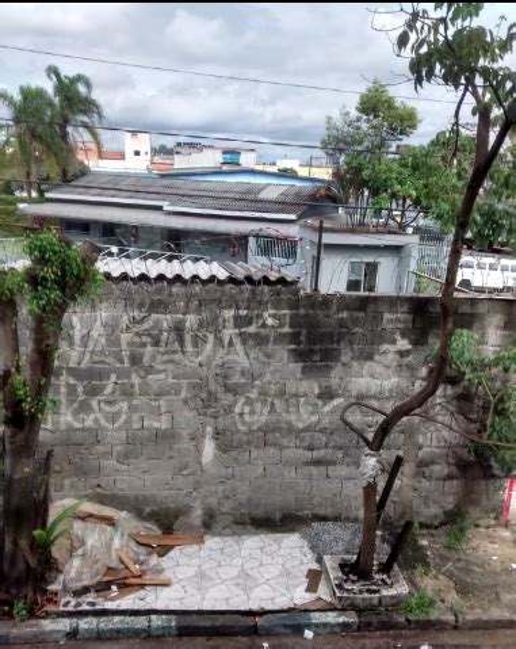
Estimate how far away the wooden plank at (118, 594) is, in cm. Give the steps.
Edge pixels: (100, 597), (141, 585)
Real size ≈ 32.2 cm
Apparent size = √((141 − 100)² + (597 − 585)²) = 43 px
Focal length ≈ 570 px
Distance = focal length × real size / apparent size = 570 × 32.2 / 43 = 426.8 cm
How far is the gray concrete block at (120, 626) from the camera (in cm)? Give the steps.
Edge pixels: (97, 628), (149, 626)
Real size ≈ 36.7 cm
Apparent size = √((149 − 97)² + (628 − 626)²) = 52 px
Distance = focal length × real size / apparent size = 570 × 36.7 / 52 = 402.3 cm
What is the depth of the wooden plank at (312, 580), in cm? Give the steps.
Edge pixels: (315, 568), (311, 593)
Real size ≈ 20.4 cm
Apparent size = √((315 − 311)² + (593 − 568)²) = 25 px
Distance = focal length × real size / apparent size = 570 × 20.4 / 25 = 465.1 cm
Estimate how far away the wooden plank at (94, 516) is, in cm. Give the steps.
Edge pixels: (74, 513), (115, 521)
Real size ≈ 34.9 cm
Apparent size = √((115 − 74)² + (521 − 513)²) = 42 px
Distance = focal length × real size / apparent size = 570 × 34.9 / 42 = 473.6 cm
